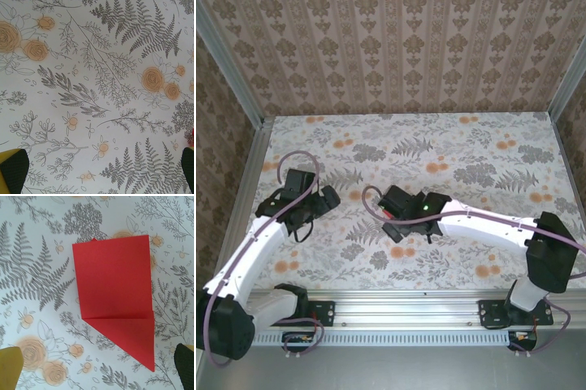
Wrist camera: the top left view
what is distance of the spot at pixel x=159, y=138 to the camera
I need it in cm. A rough figure will do. Write numbers in words.
Answer: twenty-five centimetres
Of the spot at pixel x=188, y=96 and the spot at pixel x=75, y=20, which sits deeper in the scene?
Answer: the spot at pixel x=188, y=96
Between the spot at pixel x=56, y=32 and the spot at pixel x=163, y=156, which is further from where the shot was taken?
Answer: the spot at pixel x=163, y=156
I'd like the distance from the camera to the spot at pixel x=135, y=36. I need it in cm. A rough figure will do. Write numbers in words.
Answer: twenty-four centimetres
I'd like to know the distance between the spot at pixel x=159, y=138 and the spot at pixel x=135, y=36. I need it in cm. A rough figure will do. Write numbers in words.
Answer: seventeen centimetres
Work out how far the spot at pixel x=170, y=12 is from the spot at pixel x=188, y=96. I need it in cm. A rough figure will do. Write numbers in words.
Answer: fifteen centimetres
For this image, determine the depth of the spot at pixel x=170, y=12. I need it in cm. A rough figure will do. Write numbers in words.
Answer: twenty-six centimetres
Estimate the real-world distance between the spot at pixel x=163, y=156 and the spot at pixel x=75, y=20. I need it in cm. A rough figure will do. Write numbers in words.
Answer: twenty-five centimetres
